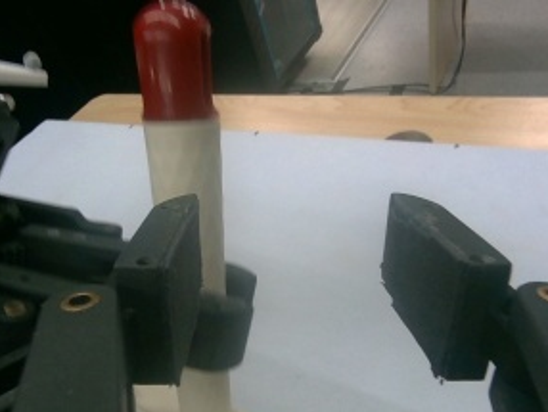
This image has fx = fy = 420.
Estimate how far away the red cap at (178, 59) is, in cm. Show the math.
Actual size: about 2.0 cm
Edge pixels: (136, 62), (208, 58)
Apparent size = sqrt((208 - 136)^2 + (62 - 58)^2) = 72 px
Depth = focal length * actual size / apparent size = 420 * 2.0 / 72 = 11.7 cm
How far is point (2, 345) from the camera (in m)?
0.105
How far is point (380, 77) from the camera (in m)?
1.708
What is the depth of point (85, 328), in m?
0.062
